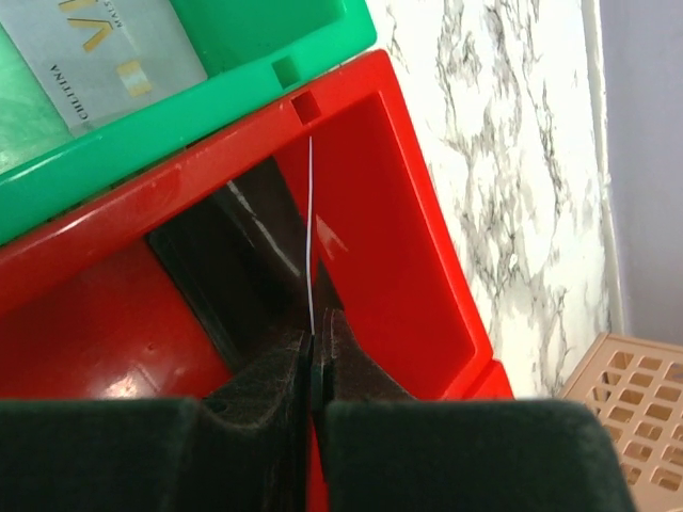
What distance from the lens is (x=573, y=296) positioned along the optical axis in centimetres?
38.6

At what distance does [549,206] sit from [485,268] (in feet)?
0.300

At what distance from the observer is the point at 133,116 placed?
93 mm

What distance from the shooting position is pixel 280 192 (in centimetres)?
19.3

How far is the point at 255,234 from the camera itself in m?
0.189

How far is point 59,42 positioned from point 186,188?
0.092m

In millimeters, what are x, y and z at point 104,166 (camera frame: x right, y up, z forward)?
(-46, 17, 90)

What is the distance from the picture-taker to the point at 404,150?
5.49 inches

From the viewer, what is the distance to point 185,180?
0.323ft

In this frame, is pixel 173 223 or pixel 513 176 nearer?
pixel 173 223

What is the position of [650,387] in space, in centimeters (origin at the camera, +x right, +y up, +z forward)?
(24.1, -10.3, 35.7)

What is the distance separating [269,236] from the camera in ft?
0.633

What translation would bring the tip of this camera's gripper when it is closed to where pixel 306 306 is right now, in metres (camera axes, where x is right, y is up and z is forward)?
(-0.009, -0.003, 0.060)

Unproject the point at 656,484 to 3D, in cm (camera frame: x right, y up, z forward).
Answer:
(20.3, -14.7, 29.3)

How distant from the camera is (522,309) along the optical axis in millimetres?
335

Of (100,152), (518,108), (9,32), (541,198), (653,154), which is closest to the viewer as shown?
(100,152)

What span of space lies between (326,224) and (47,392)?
0.114 meters

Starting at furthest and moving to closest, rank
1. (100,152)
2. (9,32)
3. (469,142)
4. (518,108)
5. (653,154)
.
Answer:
(653,154)
(518,108)
(469,142)
(9,32)
(100,152)

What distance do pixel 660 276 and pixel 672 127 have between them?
138mm

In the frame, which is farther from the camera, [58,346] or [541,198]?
[541,198]

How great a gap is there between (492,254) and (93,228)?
10.44 inches

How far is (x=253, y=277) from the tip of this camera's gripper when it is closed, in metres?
0.052

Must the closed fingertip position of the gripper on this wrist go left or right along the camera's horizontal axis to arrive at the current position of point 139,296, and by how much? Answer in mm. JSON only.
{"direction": "left", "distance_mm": 66}

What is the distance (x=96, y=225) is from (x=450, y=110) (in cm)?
23.0

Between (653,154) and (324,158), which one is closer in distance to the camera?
(324,158)

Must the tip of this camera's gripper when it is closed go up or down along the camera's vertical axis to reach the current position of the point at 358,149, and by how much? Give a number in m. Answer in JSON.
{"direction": "up", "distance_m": 0.054}

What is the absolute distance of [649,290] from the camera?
441 mm
